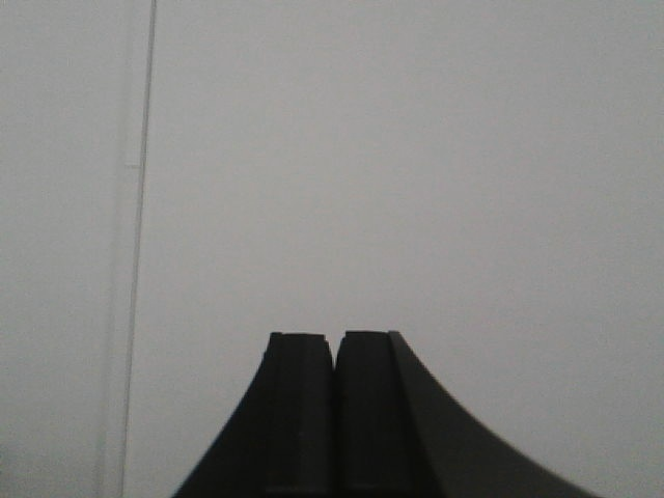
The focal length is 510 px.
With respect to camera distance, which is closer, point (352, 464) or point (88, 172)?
point (352, 464)

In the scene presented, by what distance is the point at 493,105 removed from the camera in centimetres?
77.2

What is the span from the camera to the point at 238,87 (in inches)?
31.25

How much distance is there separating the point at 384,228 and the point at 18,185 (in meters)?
0.57

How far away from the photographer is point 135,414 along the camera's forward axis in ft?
2.59

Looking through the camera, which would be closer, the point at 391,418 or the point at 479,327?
the point at 391,418

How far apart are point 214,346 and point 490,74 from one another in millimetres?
585

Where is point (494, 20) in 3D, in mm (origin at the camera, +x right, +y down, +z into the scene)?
(244, -321, 778)

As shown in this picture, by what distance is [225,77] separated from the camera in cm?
79.6

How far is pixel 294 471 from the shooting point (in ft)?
0.23

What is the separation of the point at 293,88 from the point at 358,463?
762 millimetres

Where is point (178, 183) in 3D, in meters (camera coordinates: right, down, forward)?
(-0.236, -0.077, 0.793)

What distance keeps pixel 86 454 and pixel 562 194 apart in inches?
32.18

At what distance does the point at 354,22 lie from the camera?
790 millimetres

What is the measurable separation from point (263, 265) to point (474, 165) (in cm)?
35.2

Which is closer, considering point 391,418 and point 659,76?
point 391,418

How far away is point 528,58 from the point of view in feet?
2.54

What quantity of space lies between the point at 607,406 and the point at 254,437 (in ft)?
2.65

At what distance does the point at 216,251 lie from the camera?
0.79m

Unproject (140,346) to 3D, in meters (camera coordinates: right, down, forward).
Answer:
(-0.293, 0.173, 0.789)

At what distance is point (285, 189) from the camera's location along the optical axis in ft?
2.57
